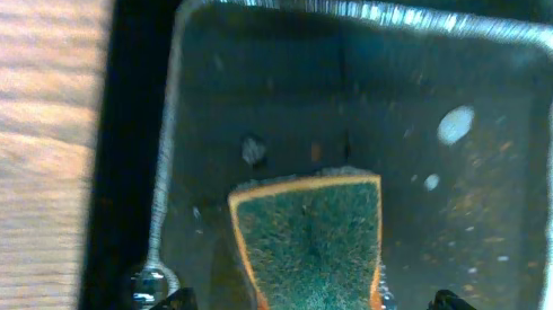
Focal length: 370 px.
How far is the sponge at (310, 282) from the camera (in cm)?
12.3
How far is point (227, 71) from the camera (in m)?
0.149
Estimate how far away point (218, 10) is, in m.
0.149
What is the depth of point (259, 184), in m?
0.148
